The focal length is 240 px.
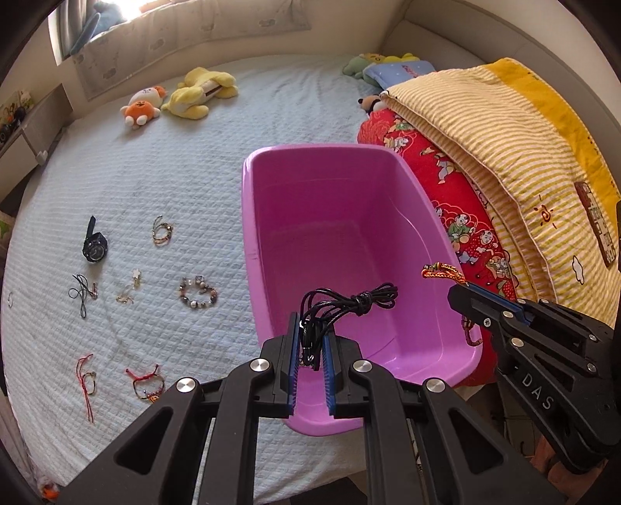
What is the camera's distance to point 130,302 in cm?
35.6

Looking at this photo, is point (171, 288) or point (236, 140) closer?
point (171, 288)

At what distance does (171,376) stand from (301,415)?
276mm

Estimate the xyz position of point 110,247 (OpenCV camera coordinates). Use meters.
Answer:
(-0.449, -0.029, 0.393)

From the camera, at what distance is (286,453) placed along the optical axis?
0.29 meters

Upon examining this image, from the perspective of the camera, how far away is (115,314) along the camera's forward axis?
339mm

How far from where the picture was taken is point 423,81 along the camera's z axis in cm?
35.1

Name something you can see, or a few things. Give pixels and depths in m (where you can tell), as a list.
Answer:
- quilted pale-blue bed (155, 175): 0.486 m
- glossy purple plastic tub (342, 217): 0.478 m
- knotted black cord (360, 301)

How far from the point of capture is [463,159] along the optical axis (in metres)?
0.29

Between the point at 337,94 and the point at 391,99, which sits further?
the point at 337,94

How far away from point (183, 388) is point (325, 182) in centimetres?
36.9

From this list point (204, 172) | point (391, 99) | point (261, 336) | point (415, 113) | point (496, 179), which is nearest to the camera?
point (261, 336)

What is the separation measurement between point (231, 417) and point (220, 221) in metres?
0.45

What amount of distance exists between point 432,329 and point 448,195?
0.21m

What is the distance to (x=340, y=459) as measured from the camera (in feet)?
0.97

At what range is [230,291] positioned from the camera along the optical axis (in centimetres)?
40.1

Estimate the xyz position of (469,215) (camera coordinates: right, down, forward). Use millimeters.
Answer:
(238, -68, 296)

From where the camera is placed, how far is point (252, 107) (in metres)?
0.64
